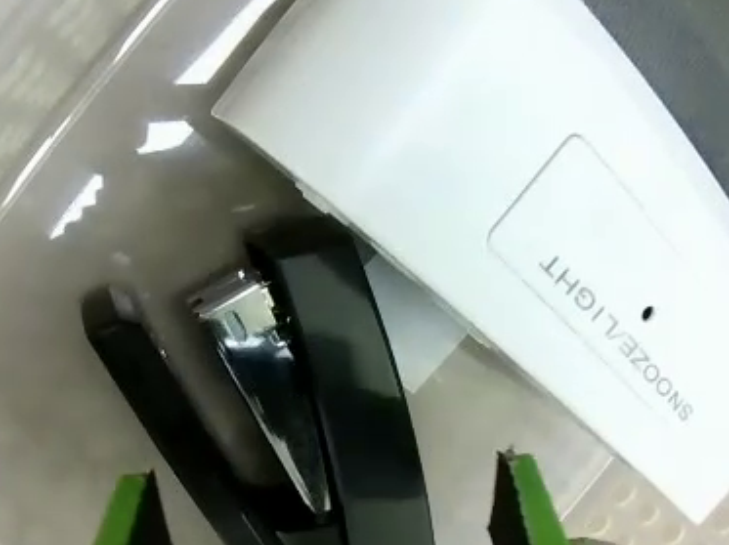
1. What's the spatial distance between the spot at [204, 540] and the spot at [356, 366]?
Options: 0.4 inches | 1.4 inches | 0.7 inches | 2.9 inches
2.9 inches
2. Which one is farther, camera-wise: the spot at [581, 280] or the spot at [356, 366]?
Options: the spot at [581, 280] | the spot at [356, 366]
the spot at [356, 366]
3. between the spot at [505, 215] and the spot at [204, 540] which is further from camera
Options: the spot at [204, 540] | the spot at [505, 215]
the spot at [204, 540]
